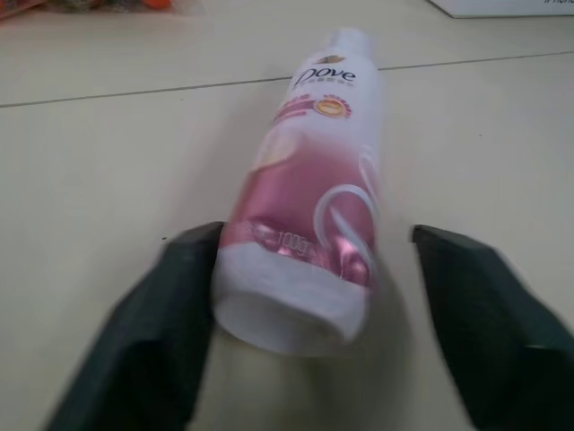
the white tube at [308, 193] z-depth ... 0.088 meters
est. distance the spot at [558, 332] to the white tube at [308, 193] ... 0.056 meters
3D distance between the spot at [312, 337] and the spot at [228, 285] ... 0.022 meters
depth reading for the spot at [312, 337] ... 0.079 meters
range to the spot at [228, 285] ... 0.076 meters
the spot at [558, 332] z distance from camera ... 0.061 meters
